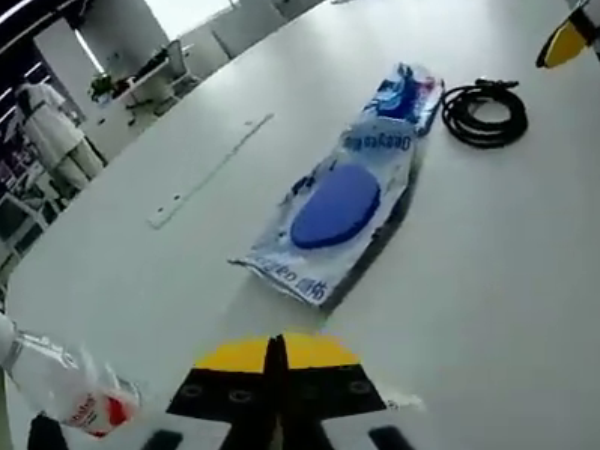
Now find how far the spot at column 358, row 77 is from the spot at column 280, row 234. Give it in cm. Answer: 35.7 cm
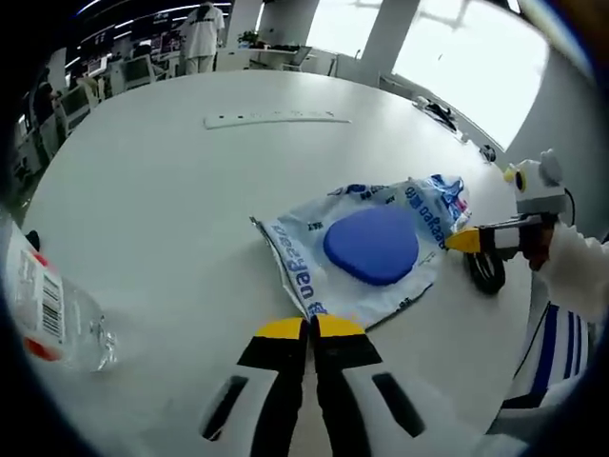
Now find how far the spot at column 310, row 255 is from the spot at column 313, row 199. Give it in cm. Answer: 7.5 cm
